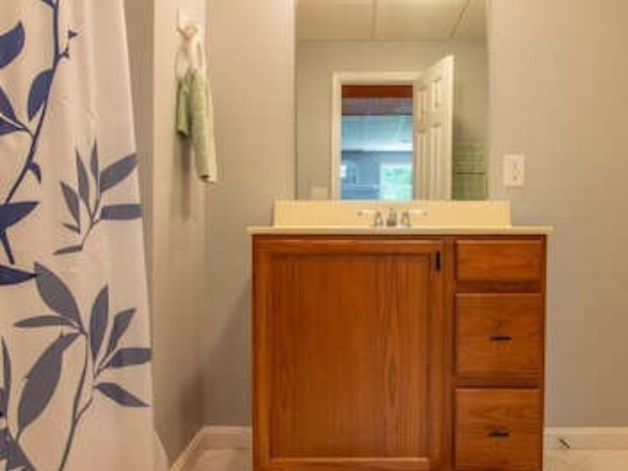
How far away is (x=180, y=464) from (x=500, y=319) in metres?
1.20

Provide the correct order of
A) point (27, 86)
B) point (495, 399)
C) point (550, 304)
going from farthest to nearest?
point (550, 304) → point (495, 399) → point (27, 86)

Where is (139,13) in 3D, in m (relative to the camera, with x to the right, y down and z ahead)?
(-0.51, -0.67, 1.48)

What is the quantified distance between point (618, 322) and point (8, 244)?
6.59 feet

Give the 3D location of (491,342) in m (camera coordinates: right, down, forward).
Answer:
(0.56, 0.33, 1.39)

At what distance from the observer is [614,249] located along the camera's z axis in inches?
69.0

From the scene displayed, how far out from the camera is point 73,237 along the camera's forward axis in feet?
3.80

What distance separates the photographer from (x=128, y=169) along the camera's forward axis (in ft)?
4.21

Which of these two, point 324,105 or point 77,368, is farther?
point 324,105

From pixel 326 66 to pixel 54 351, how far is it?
1385mm

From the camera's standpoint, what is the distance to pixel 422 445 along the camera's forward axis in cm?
142

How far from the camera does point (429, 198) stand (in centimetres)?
185

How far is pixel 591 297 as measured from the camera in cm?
177

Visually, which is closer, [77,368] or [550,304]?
[77,368]

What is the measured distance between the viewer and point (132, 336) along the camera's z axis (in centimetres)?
129

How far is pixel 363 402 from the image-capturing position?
1.44m

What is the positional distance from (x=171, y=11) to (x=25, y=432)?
50.5 inches

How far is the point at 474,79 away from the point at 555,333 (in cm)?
108

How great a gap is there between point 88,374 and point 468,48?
170 cm

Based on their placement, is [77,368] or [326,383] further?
[326,383]

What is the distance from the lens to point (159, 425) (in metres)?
1.56

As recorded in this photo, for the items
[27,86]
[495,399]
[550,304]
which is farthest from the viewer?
[550,304]

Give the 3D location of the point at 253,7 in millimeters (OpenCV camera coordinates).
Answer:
(-226, -909, 1904)
